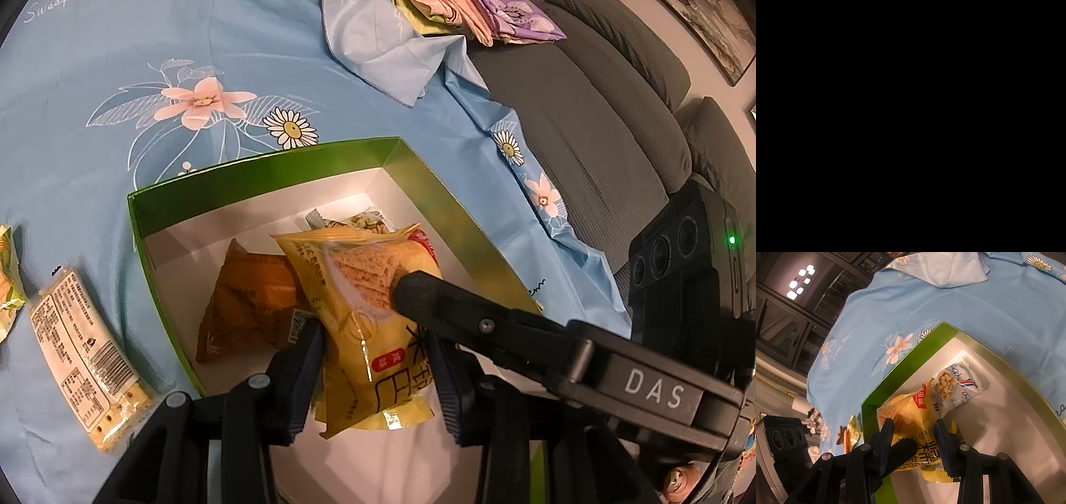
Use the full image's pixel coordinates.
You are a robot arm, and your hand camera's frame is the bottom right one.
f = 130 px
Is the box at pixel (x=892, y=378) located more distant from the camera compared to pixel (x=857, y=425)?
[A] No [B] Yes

A

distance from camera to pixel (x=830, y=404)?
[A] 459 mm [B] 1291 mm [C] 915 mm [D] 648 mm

D

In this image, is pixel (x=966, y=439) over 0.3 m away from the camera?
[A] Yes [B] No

B

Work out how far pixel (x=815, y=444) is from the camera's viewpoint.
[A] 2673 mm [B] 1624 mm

B

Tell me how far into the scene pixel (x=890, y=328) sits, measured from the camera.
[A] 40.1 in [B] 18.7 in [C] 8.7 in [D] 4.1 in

B

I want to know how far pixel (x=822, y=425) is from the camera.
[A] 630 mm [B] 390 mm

A

